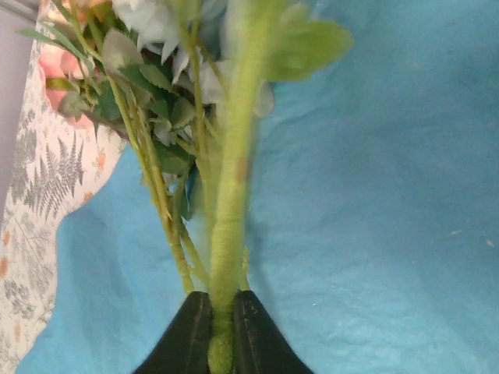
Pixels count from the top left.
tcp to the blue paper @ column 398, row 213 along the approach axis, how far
Roughly 0.056 m ahead of the tips.
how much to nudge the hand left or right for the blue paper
Roughly 0.074 m right.
